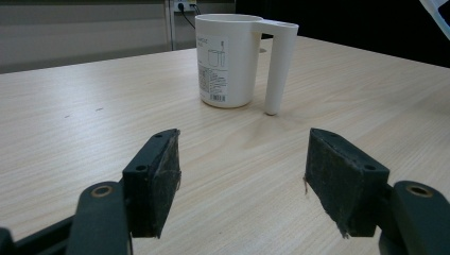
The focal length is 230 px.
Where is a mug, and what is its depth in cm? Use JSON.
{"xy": [234, 58], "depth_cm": 24.1}
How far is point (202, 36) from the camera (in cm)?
24.1
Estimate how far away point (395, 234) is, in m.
0.062
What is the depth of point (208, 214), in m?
0.152
